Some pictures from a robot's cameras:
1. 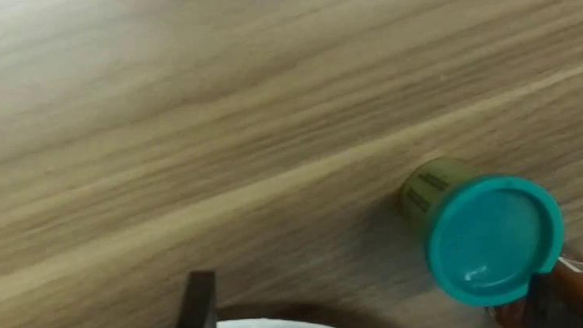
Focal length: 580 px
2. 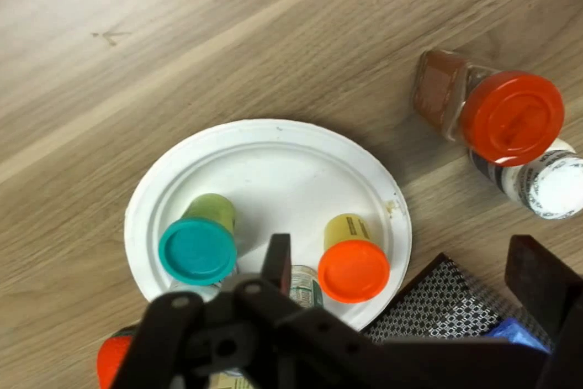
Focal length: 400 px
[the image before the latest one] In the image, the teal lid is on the right.
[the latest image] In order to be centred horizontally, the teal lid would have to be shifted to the right.
